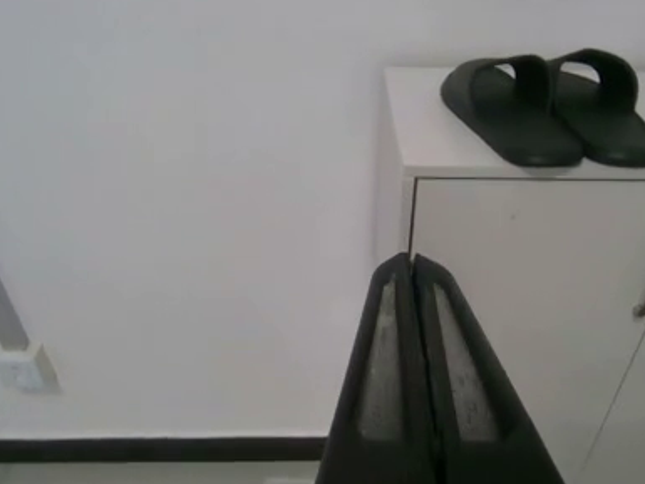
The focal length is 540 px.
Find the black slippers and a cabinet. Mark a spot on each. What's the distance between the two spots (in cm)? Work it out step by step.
Black slippers: pixel (553, 111), depth ≈ 44.4 cm
Cabinet: pixel (553, 324), depth ≈ 47.5 cm
Gap in the image plane ≈ 17.7 cm
Depth gap = 47.5 − 44.4 = 3.1 cm
Distance = √(gap in the image plane² + depth gap²) = √(17.7² + 3.1²) = 18.0 cm
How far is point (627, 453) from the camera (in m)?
0.605
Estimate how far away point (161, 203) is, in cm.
65.9
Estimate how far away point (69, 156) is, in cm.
61.9
